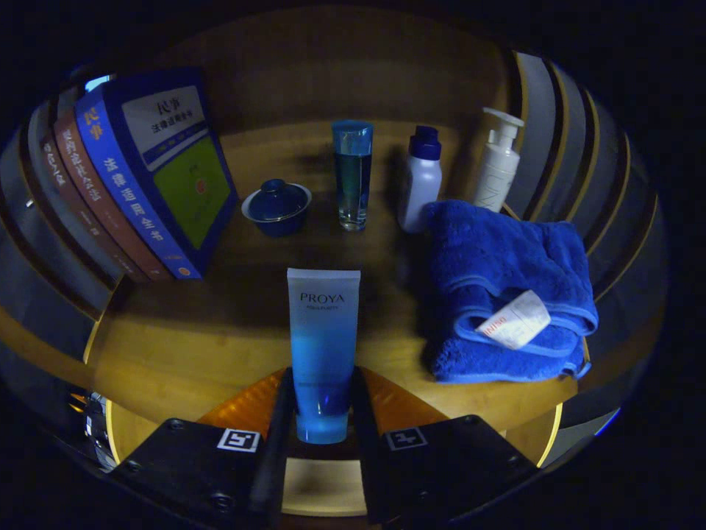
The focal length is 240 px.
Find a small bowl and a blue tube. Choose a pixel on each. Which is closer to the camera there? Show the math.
Small bowl: at (274, 207), depth: about 22.9 cm
Blue tube: at (323, 289), depth: about 11.5 cm
Comparison: 11.5 < 22.9
Closer: blue tube
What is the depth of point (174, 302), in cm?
22.1
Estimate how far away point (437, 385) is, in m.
0.150
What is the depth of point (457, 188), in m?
0.295
